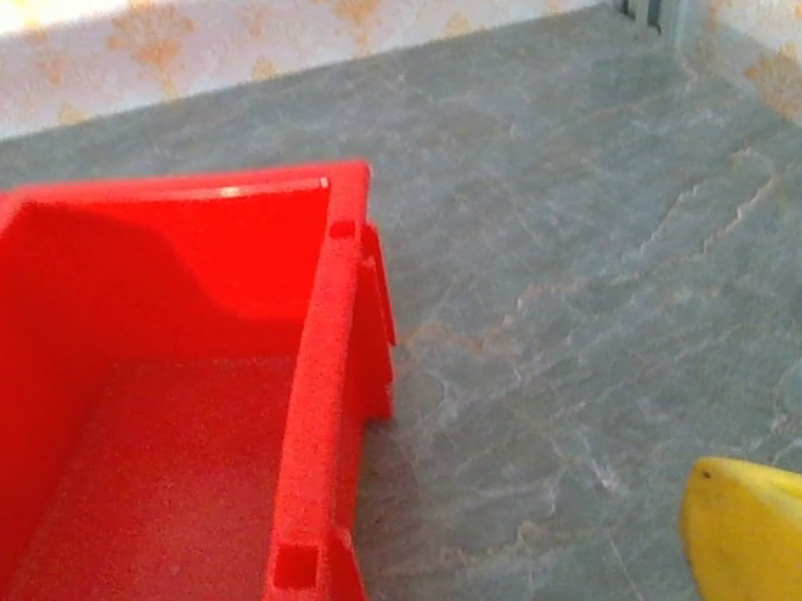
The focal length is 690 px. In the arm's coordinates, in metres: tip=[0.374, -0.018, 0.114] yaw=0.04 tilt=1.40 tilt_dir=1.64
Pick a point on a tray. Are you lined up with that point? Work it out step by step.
Tray: pixel (325, 348)
Going straight down, the gripper lands: below the picture
Offset right in the picture ≈ -0.007 m
Offset up in the picture ≈ 0.050 m
Picture right, in the arm's axes = (cos(yaw), sin(yaw)) = (cos(0.04), sin(0.04)) = (0.999, 0.040)
Picture up, in the arm's axes = (-sin(yaw), cos(yaw)) = (-0.040, 0.999)
Move = offset right × picture right + offset up × picture up = -0.007 × (0.999, 0.040) + 0.050 × (-0.040, 0.999) = (-0.009, 0.050) m
New position = tip + move = (0.374, -0.018) + (-0.009, 0.050) = (0.365, 0.032) m
Distance to move = √((-0.009)² + 0.050²) = 0.051 m
Lined up (within 0.02 m)? 0.051 ≥ 0.02, so no
